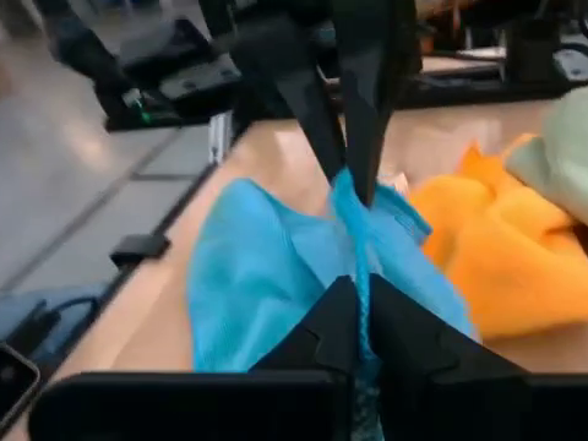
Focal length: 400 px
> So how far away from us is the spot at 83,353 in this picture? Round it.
12in.
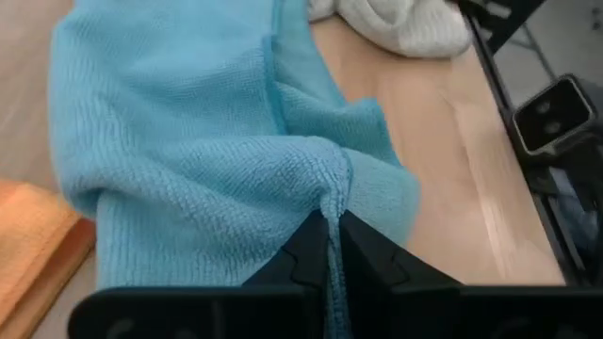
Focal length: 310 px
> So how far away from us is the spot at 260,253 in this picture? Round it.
4in.
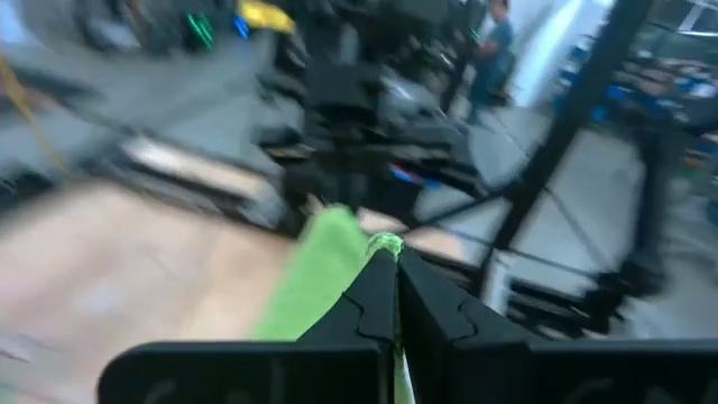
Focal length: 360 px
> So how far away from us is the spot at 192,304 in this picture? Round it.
19in.
